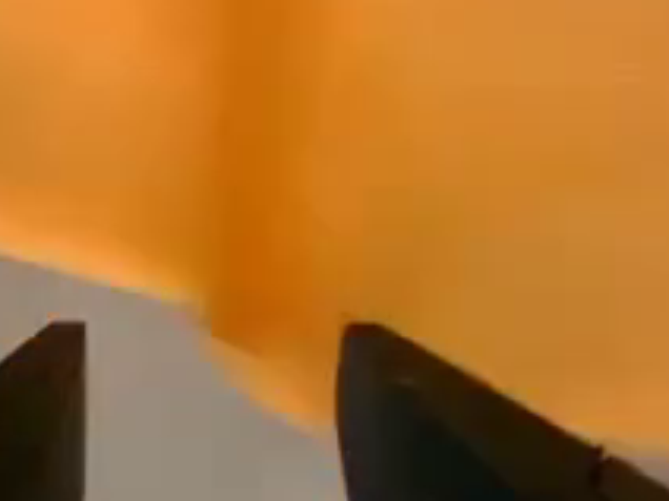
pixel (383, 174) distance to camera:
0.18 metres
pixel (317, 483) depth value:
0.19 metres
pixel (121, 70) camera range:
0.19 metres
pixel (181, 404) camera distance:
0.19 metres
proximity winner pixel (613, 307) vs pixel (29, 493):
Pixel (29, 493)
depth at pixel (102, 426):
0.20 metres
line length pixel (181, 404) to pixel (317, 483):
0.03 metres
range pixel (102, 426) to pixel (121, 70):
0.07 metres
